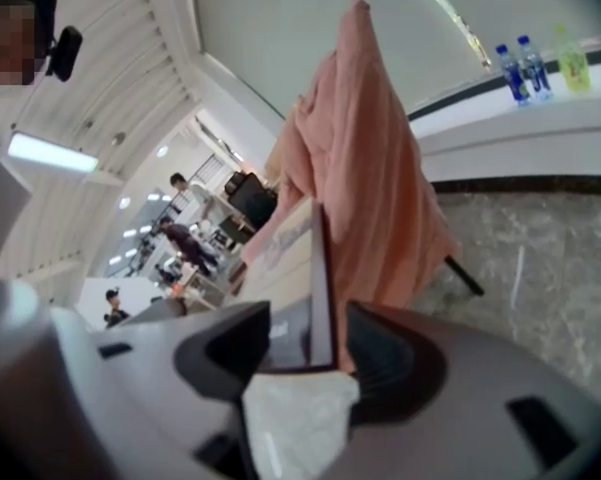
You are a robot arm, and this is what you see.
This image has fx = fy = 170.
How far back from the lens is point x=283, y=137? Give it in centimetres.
Roughly 61.2cm from the viewpoint.
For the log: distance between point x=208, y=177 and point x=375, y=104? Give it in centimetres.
They're about 491.5cm apart.
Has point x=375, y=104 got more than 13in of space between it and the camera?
no
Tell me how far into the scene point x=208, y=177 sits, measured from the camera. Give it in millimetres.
Maybe 4015mm.
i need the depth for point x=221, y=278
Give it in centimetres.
Close to 291.4cm.
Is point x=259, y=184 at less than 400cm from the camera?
yes
